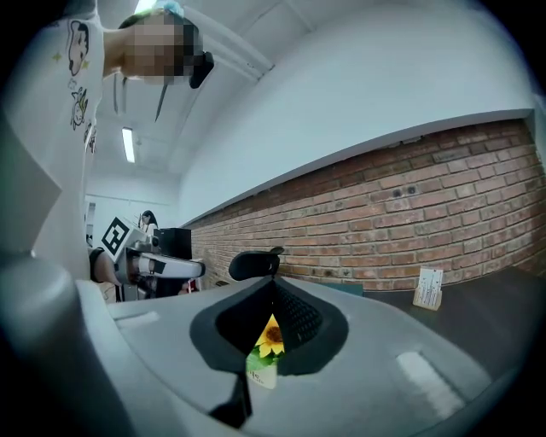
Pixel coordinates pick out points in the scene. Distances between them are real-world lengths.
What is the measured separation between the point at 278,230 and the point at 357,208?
510 millimetres

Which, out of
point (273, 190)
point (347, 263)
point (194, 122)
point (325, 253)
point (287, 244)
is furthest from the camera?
point (194, 122)

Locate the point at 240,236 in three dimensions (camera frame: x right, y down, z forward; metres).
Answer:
(-0.309, 0.210, 1.179)

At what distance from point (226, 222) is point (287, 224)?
0.808 m

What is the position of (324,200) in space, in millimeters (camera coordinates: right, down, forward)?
(281, -78, 683)

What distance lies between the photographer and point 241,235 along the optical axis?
45.79 inches

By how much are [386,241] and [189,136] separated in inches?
120.86

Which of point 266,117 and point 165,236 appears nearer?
point 266,117

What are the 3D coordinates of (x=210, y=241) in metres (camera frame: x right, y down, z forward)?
(-0.864, 0.379, 1.658)

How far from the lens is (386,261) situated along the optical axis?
0.449m

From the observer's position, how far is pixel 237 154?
1090 millimetres

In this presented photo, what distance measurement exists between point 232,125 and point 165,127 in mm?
1639

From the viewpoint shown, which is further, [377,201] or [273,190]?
[273,190]

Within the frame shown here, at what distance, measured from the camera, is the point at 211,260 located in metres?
1.614

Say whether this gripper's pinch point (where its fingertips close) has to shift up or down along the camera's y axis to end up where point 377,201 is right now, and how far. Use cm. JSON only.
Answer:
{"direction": "up", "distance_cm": 11.0}

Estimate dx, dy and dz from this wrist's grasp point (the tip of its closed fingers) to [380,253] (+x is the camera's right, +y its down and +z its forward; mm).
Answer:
(487, 125, 368)

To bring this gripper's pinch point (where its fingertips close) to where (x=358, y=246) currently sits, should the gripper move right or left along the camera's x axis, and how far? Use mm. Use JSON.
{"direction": "right", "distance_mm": 413}

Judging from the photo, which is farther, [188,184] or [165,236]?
[188,184]

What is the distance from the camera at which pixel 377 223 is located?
497mm

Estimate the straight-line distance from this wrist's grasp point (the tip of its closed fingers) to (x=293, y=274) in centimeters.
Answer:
74.8

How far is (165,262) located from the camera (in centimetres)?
14.2

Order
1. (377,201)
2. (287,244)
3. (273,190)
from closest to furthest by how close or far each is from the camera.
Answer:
(377,201)
(287,244)
(273,190)

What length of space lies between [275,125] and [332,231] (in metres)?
0.787

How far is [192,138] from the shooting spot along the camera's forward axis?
2075 mm

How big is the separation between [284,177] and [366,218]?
0.498 m

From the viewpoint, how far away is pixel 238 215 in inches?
48.27

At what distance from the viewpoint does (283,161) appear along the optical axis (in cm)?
72.4
